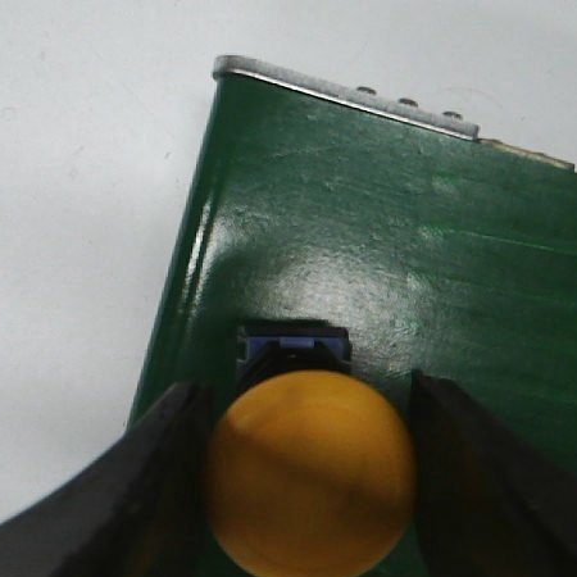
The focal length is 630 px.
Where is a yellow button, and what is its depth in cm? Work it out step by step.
Pixel: (312, 473)
Endpoints: (205, 479), (414, 479)
Span in the image = 414 − 205 = 209 px
Actual span ≈ 3.8 cm
Depth = focal length × actual span ÷ span in the image = 630 × 3.8 ÷ 209 = 11.5 cm
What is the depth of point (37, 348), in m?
0.247
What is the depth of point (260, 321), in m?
0.185
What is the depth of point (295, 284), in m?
0.185
